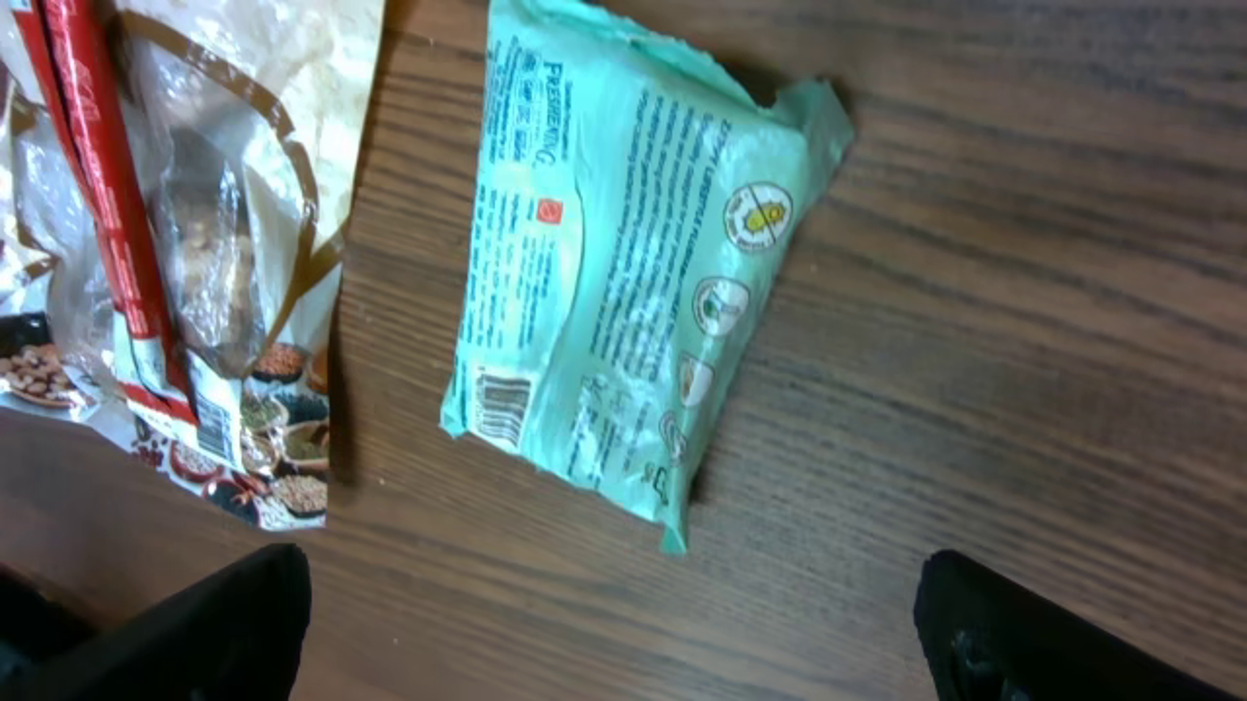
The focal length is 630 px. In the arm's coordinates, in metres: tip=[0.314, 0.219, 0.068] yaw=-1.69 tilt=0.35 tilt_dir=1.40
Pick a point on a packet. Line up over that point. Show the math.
Packet: pixel (651, 182)
Where the gripper would land: (696, 425)
Error right in the image: about -0.010 m
Error up in the image: about 0.051 m
Image right, in the arm's axes = (cos(yaw), sin(yaw)) = (cos(-1.69), sin(-1.69)) = (-0.119, -0.993)
Image up, in the arm's axes = (-sin(yaw), cos(yaw)) = (0.993, -0.119)
Move = error right * image right + error up * image up = -0.010 * (-0.119, -0.993) + 0.051 * (0.993, -0.119) = (0.052, 0.004) m
Goal = tip + move = (0.314, 0.219) + (0.052, 0.004) = (0.366, 0.223) m
Length of the move = sqrt(0.052^2 + 0.004^2) = 0.052 m
Lined up before moving (within 0.02 m)? 0.052 >= 0.02, so no
